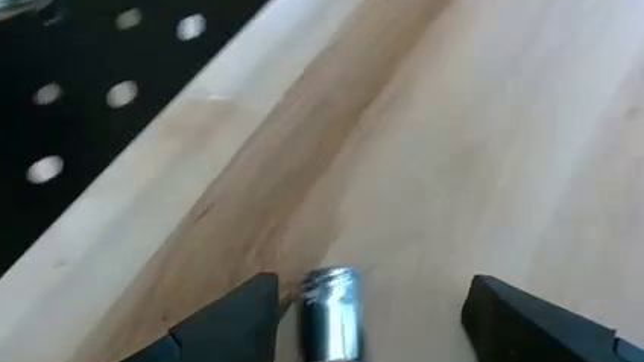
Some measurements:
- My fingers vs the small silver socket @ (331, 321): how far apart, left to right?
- 0.4 in left
